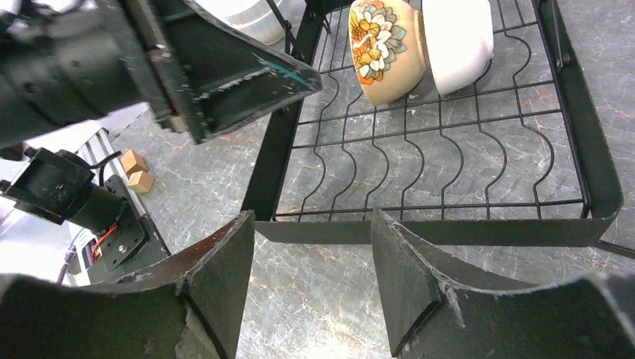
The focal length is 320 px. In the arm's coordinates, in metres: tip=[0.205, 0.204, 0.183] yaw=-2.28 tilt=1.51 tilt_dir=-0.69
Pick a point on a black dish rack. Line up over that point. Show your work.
Black dish rack: at (481, 161)
Where the gripper would land: (393, 305)
Offset right in the picture ~ 0.104 m
Offset up in the picture ~ 0.124 m
Picture right, in the arm's axes = (cos(yaw), sin(yaw)) = (cos(-2.28), sin(-2.28)) = (-0.651, -0.759)
Picture up, in the arm's axes = (-sin(yaw), cos(yaw)) = (0.759, -0.651)
Move = offset right * picture right + offset up * picture up = 0.104 * (-0.651, -0.759) + 0.124 * (0.759, -0.651) = (0.026, -0.160) m
Goal = tip + move = (0.205, 0.204) + (0.026, -0.160) = (0.231, 0.044) m
Length of the move = sqrt(0.026**2 + (-0.160)**2) = 0.162 m
Already lined up (within 0.02 m)? 0.162 >= 0.02, so no
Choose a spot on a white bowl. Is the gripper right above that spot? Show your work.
White bowl: at (457, 19)
Where the gripper would land: (393, 305)
Offset right in the picture ~ 0.109 m
Offset up in the picture ~ 0.206 m
Picture right, in the arm's axes = (cos(yaw), sin(yaw)) = (cos(-2.28), sin(-2.28)) = (-0.651, -0.759)
Picture up, in the arm's axes = (-sin(yaw), cos(yaw)) = (0.759, -0.651)
Move = offset right * picture right + offset up * picture up = 0.109 * (-0.651, -0.759) + 0.206 * (0.759, -0.651) = (0.085, -0.217) m
Goal = tip + move = (0.205, 0.204) + (0.085, -0.217) = (0.290, -0.013) m
Length of the move = sqrt(0.085**2 + (-0.217)**2) = 0.233 m
Lined up (within 0.02 m)? 0.233 >= 0.02, so no
